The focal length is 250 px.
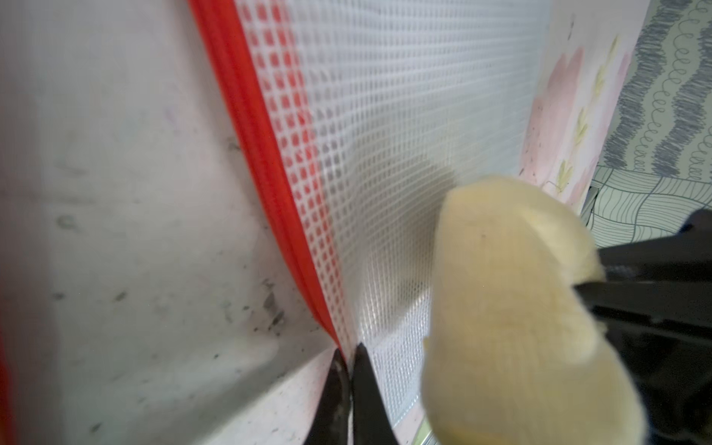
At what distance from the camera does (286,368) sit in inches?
3.37

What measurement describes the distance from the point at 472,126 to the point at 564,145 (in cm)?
18.3

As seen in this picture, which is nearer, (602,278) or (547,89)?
(602,278)

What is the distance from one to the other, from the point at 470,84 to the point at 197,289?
10.7 cm

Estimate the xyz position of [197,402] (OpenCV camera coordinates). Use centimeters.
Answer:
(-4.3, 4.5, 6.8)

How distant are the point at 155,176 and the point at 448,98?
8.8 centimetres

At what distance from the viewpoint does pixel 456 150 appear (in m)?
0.103

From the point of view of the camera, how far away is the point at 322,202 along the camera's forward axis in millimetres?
68

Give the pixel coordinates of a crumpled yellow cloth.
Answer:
[504, 311]

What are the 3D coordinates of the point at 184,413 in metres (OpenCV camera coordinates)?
(-0.045, 0.047, 0.066)

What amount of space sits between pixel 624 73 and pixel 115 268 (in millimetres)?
473

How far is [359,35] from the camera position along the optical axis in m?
0.059

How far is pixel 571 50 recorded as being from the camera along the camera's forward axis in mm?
164

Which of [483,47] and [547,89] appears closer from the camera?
[483,47]

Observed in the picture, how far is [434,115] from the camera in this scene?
0.286 ft

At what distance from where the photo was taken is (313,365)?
0.310 ft

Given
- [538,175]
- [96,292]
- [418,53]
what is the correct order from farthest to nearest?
[538,175] > [418,53] > [96,292]

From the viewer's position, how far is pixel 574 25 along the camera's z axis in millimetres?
153
